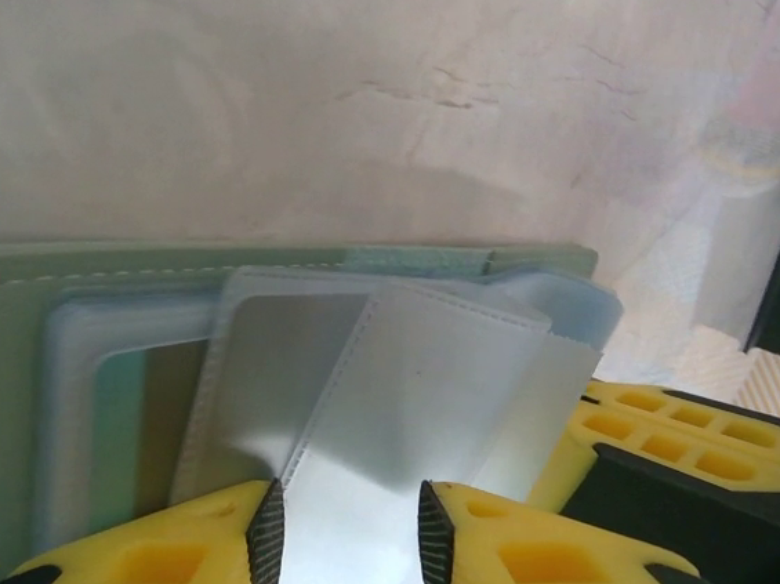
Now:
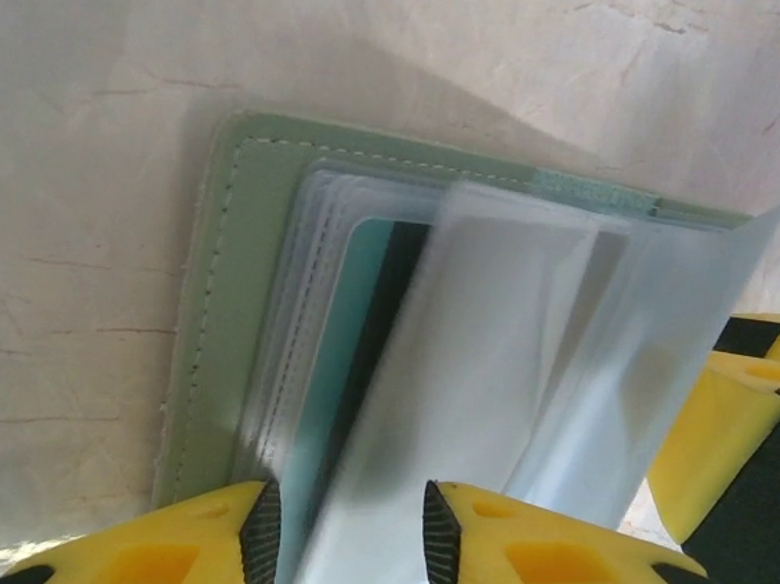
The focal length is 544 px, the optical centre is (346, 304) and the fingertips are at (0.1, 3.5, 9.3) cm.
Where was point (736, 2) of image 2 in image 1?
[522, 72]
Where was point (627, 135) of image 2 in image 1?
[425, 212]
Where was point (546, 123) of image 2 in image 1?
[325, 214]
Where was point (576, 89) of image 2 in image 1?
[354, 177]
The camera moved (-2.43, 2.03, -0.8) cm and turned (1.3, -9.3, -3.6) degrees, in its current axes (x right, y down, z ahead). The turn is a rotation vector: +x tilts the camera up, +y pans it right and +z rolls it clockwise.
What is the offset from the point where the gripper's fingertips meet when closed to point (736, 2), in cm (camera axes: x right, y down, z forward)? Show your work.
Same point in image 1: (522, 72)
Lens distortion: small
Corrected for the turn = (522, 72) rotated by (-1.3, 9.3, 3.6) degrees = (639, 85)
Parallax in x = 639 - 736 = -97 px
Pixels from centre = 639 - 346 = 293 px
Depth = (focal length * move right - pixels from centre * move ahead) / parallax = (544 * (-2.43) - 293 * (-0.8)) / (-97) = (-1321.92 - (-234.4)) / (-97) = -1087.52 / (-97) = 11.2 cm
Right of the camera = (x - centre x) * depth / focal length = (736 - 346) * 11.2 / 544 = 8.0 cm
Down from the camera = (y - centre y) * depth / focal length = (2 - 304) * 11.2 / 544 = -6.2 cm
Offset = (right, down, depth) - fingertips = (8.0, -6.2, 11.2) - (0.1, 3.5, 9.3) = (7.9, -9.7, 1.9) cm
Would closing now pinch that exact spot? no
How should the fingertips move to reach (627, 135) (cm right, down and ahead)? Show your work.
Same point in image 1: (425, 212)
Lens distortion: small
Corrected for the turn = (425, 212) rotated by (-1.3, 9.3, 3.6) degrees = (523, 230)
Parallax in x = 523 - 627 = -104 px
Pixels from centre = 523 - 346 = 177 px
Depth = (focal length * move right - pixels from centre * move ahead) / parallax = (544 * (-2.43) - 177 * (-0.8)) / (-104) = (-1321.92 - (-141.6)) / (-104) = -1180.32 / (-104) = 11.3 cm
Right of the camera = (x - centre x) * depth / focal length = (627 - 346) * 11.3 / 544 = 5.8 cm
Down from the camera = (y - centre y) * depth / focal length = (135 - 304) * 11.3 / 544 = -3.5 cm
Offset = (right, down, depth) - fingertips = (5.8, -3.5, 11.3) - (0.1, 3.5, 9.3) = (5.7, -7.0, 2.0) cm
Would closing now pinch that exact spot? no
